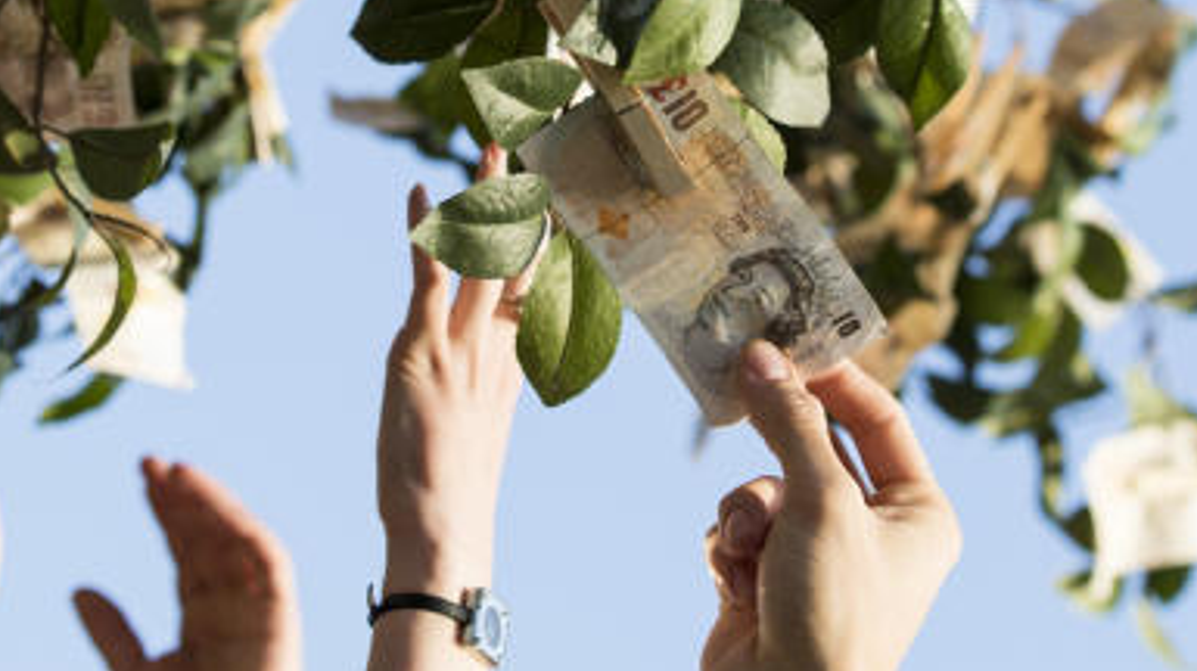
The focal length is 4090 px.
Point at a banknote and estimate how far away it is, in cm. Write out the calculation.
Position in the image: (704, 240)
Edges: (567, 110), (837, 361)
Size in pixels = sqrt((837 - 567)**2 + (361 - 110)**2) = 369 px
Real size ~ 11.1 cm
Depth = focal length * real size / size in pixels = 4090 * 11.1 / 369 = 123.0 cm
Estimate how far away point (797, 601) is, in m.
1.249
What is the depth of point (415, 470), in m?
1.428
